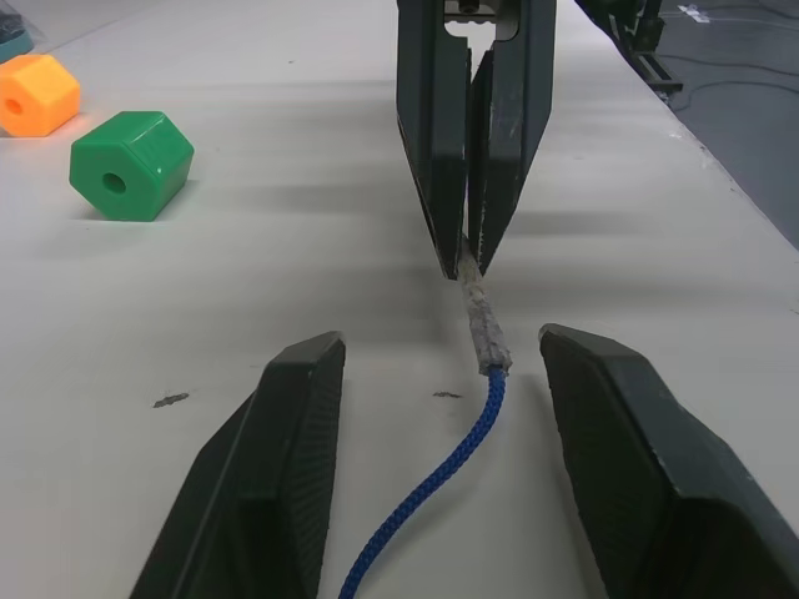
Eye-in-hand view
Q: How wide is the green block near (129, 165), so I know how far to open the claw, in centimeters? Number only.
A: 3.9
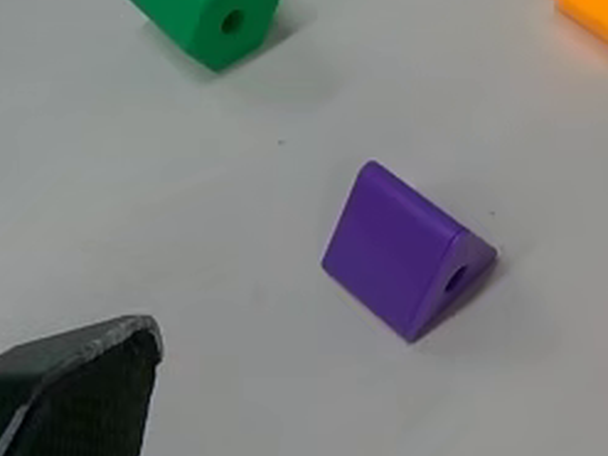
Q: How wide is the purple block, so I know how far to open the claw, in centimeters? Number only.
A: 3.3
